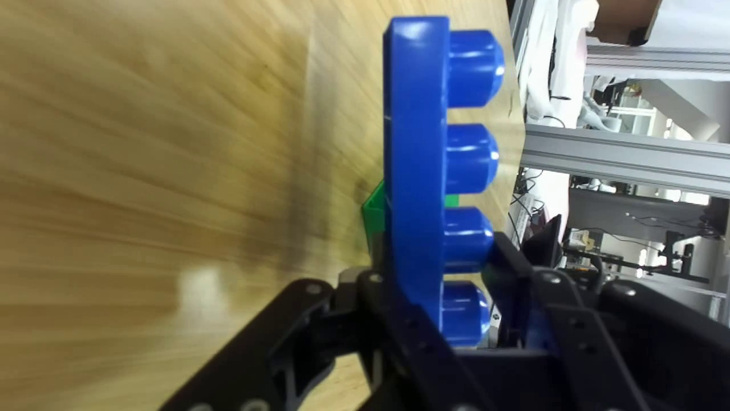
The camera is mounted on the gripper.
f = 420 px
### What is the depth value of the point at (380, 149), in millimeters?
Looks like 211 millimeters.

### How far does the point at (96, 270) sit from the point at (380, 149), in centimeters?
Best guess: 14.3 centimeters.

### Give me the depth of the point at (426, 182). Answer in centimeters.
Maybe 13.7 centimeters.

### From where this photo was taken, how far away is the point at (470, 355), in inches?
Its depth is about 3.7 inches.

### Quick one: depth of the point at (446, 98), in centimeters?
Roughly 13.0 centimeters.

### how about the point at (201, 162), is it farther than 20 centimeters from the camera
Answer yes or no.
no

